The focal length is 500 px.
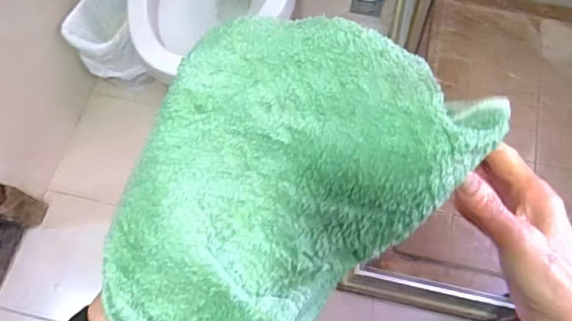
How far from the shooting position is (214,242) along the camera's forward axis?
9.90 inches

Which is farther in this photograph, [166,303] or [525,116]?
[525,116]

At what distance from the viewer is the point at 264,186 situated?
10.12 inches

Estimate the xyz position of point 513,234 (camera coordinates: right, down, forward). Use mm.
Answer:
(133, 43, 286)

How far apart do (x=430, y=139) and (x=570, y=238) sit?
13.7 centimetres

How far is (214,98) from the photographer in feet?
0.803

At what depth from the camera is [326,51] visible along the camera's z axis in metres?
0.239

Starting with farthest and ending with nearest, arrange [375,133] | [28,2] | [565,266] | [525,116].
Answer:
[525,116] > [28,2] > [565,266] > [375,133]

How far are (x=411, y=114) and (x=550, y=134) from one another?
4.364ft

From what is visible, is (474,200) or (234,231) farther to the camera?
(474,200)

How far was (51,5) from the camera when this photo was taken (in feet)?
4.007

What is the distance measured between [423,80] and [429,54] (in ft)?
4.324

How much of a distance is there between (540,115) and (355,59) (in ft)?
4.411

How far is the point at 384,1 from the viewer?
155.3 centimetres

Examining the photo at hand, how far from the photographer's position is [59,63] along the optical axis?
1.289 m

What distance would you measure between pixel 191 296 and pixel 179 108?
94 mm

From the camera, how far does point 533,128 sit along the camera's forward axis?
135.1 centimetres

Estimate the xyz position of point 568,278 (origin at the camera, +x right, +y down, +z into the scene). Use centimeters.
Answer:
(16.1, 6.7, 28.0)

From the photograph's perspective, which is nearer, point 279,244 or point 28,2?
point 279,244

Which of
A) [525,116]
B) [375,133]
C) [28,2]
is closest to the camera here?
[375,133]

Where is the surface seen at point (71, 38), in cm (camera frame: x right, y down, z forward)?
(-51.8, -30.1, 125.7)

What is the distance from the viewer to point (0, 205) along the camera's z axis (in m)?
1.232

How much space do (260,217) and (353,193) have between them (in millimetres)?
49
